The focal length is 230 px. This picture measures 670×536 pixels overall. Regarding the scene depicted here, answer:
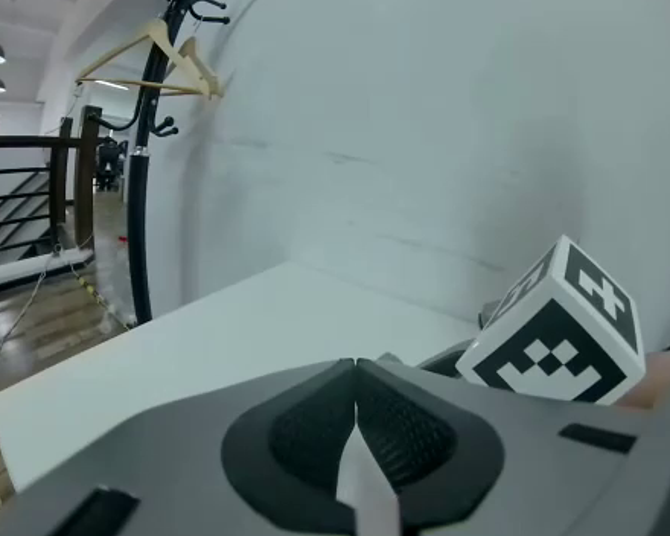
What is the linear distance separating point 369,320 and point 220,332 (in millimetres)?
246

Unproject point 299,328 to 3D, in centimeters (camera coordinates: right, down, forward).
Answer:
(-5.6, 9.4, 35.6)

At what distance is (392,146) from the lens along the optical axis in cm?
43.9

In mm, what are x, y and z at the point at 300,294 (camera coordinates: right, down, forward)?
(-67, 53, 453)

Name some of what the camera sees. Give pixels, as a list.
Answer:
- coat stand [139,191]

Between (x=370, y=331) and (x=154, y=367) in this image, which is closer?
(x=154, y=367)

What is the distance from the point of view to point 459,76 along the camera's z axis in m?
0.348

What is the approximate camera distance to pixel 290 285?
477 millimetres

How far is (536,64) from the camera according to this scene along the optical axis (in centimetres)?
27.5

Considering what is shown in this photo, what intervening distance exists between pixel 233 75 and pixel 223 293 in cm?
62.8

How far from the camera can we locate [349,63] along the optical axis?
0.415 m

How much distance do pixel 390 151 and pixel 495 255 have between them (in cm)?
31.7

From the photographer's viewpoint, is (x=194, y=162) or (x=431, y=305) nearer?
(x=431, y=305)

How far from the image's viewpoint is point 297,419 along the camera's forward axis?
7.2 centimetres

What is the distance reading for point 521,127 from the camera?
33.4 centimetres

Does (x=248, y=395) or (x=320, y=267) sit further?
(x=320, y=267)

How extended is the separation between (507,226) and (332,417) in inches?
19.48

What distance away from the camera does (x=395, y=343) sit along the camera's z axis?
36.1cm
